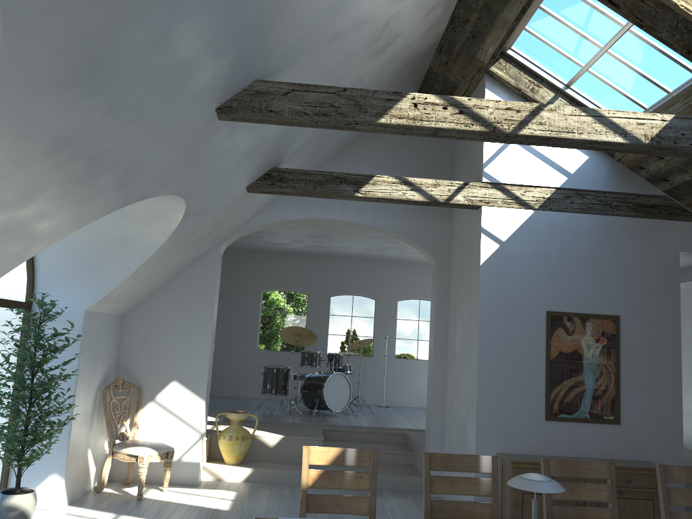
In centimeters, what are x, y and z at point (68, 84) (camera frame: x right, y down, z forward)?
(-124, -78, 268)

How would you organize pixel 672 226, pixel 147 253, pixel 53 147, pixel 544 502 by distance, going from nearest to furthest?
1. pixel 53 147
2. pixel 544 502
3. pixel 147 253
4. pixel 672 226

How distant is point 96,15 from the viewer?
7.97 feet

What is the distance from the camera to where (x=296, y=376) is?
10385mm

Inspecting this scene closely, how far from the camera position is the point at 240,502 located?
6.06m

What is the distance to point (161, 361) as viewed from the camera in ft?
22.3

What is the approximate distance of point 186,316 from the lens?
6.89m

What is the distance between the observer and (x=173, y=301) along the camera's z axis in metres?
6.91

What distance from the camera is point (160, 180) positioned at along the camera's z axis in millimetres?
4298

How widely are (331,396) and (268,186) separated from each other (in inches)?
187

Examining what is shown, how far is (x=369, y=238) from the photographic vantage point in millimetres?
10080

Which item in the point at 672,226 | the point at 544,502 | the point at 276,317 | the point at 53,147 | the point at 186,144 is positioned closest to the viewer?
the point at 53,147

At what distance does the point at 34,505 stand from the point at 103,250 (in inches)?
87.4

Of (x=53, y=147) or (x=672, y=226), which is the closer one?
(x=53, y=147)

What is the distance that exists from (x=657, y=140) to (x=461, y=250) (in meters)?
2.84

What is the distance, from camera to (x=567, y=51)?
5.62m

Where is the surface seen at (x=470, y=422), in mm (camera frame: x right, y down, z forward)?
(1216, 1594, 5878)

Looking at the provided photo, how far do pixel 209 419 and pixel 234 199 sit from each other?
3.92 m

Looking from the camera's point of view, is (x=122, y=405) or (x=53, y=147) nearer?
(x=53, y=147)

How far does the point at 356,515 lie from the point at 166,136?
405 centimetres

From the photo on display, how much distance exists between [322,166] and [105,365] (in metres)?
3.31

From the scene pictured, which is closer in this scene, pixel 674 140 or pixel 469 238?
pixel 674 140

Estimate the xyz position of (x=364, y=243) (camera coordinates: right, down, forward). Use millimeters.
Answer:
(330, -282, 10632)
